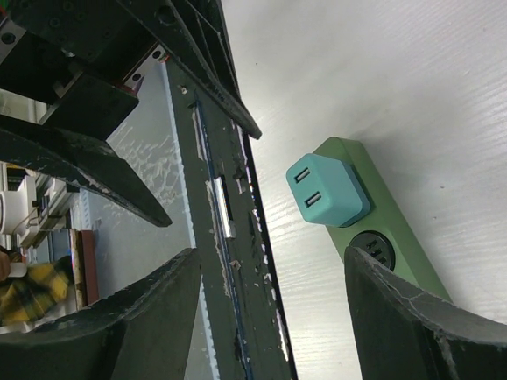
Operator: If horizontal pixel positions are counted from the image's right edge, is the green power strip's value larger or smaller than the gripper's?
Robot: smaller
Operator: Is the horizontal gap from the green power strip to the left edge bigger than half the image width?
Robot: yes
